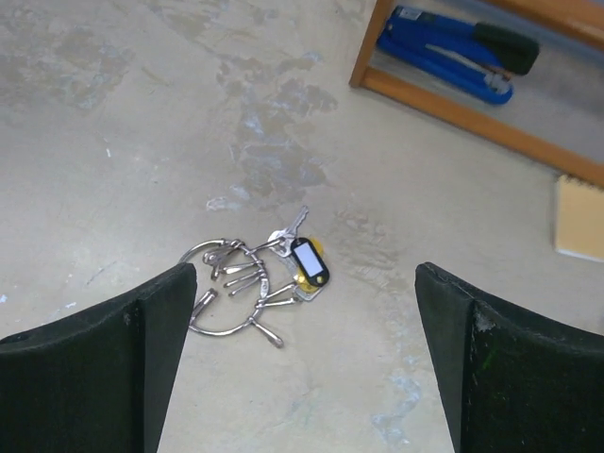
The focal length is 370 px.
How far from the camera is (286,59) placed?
39.1 centimetres

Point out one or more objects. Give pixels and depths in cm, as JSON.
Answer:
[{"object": "yellow-headed key", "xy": [304, 281], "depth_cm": 33.3}, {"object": "blue stapler", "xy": [453, 47], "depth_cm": 36.5}, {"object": "white label", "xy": [310, 261], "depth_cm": 33.7}]

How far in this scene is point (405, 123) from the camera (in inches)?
15.25

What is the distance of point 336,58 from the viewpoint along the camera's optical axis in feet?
1.306

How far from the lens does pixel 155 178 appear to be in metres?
0.344

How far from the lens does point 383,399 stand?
32.0 centimetres

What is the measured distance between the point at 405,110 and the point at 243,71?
0.175 m

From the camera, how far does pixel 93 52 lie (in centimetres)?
36.8

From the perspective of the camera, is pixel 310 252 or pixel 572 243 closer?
pixel 310 252

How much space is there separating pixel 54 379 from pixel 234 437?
0.895 ft

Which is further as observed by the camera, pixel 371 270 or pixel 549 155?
pixel 549 155

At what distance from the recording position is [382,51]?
1.305 feet

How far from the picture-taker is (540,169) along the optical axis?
391 mm

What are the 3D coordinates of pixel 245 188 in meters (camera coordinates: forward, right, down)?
(0.352, -0.059, -0.041)

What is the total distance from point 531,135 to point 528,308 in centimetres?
18.6

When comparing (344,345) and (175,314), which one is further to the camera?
(344,345)

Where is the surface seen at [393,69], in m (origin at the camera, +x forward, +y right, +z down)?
(0.393, 0.090, -0.173)

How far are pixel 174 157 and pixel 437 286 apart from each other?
29.7cm
